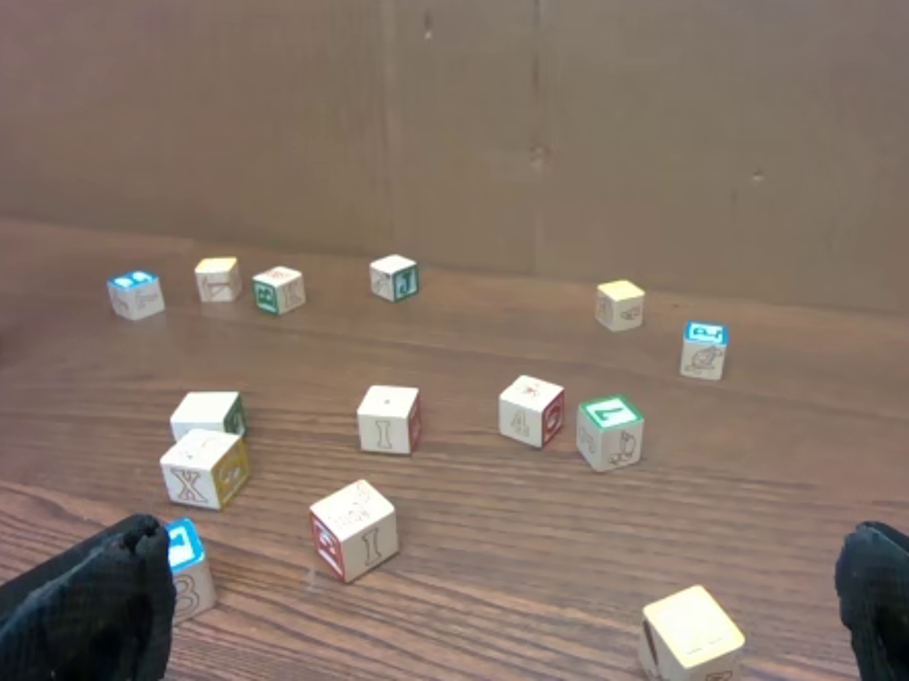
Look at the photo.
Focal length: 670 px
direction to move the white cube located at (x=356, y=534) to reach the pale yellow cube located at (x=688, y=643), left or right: right
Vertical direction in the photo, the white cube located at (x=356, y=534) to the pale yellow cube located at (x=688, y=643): down.
